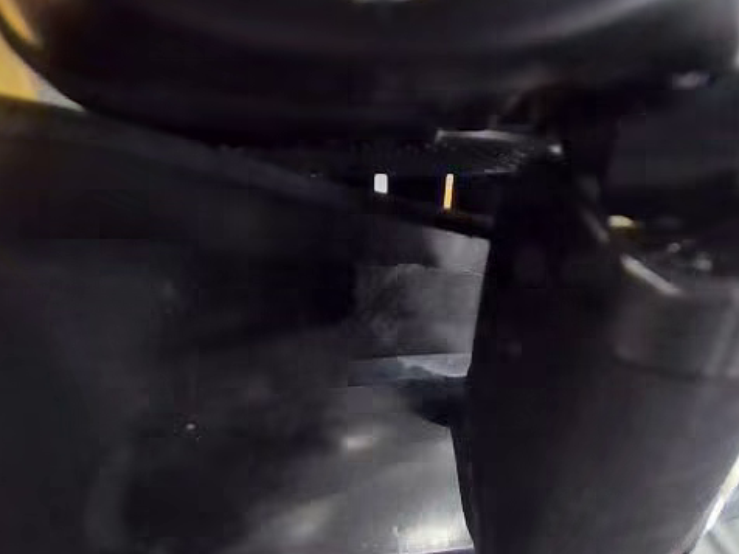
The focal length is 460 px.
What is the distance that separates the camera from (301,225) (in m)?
0.072

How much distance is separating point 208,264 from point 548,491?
6.2 cm

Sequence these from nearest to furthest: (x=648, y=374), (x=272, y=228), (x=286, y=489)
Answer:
(x=648, y=374) < (x=272, y=228) < (x=286, y=489)

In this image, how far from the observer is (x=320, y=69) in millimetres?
52

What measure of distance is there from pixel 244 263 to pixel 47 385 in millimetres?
35

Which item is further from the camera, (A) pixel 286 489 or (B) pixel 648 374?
(A) pixel 286 489

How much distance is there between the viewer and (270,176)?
0.068m

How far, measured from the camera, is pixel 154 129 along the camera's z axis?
63 mm

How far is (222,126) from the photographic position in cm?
6.2

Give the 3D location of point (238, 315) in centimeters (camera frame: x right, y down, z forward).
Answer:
(-2.2, 0.7, 7.7)

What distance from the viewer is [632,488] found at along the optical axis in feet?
0.197

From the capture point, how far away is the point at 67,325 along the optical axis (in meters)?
0.069

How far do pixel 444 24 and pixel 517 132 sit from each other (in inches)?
0.84

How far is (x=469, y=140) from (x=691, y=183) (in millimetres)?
31

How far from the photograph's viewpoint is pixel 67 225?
6.6cm

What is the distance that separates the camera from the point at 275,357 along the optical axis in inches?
3.37

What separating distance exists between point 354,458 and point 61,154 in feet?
0.276

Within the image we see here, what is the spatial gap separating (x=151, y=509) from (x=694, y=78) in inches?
4.13

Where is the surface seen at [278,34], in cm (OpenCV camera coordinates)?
(-0.9, -2.5, 4.9)

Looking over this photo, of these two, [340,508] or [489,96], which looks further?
[340,508]

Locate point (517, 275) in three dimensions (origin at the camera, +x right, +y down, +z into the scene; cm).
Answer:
(1.9, 0.0, 6.1)

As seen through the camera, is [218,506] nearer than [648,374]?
No

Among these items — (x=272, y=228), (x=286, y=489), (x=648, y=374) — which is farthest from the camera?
(x=286, y=489)
